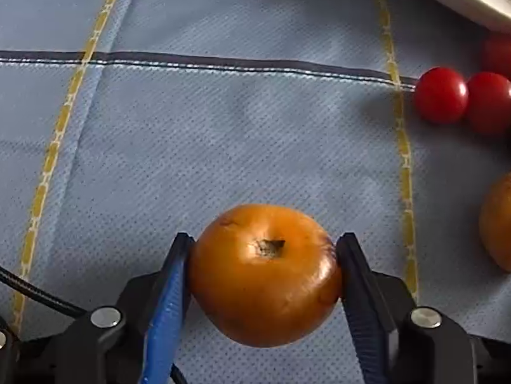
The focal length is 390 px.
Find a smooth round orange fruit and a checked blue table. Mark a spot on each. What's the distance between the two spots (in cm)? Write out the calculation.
Smooth round orange fruit: at (264, 274), depth ≈ 9.9 cm
Checked blue table: at (142, 46), depth ≈ 18.6 cm
Gap in the image plane ≈ 10.4 cm
Depth gap = 18.6 − 9.9 = 8.7 cm
Straight-line distance = √(gap in the image plane² + depth gap²) = √(10.4² + 8.7²) = 13.6 cm
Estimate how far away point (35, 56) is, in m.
0.177
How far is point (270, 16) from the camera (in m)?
0.202
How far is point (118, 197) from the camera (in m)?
0.150
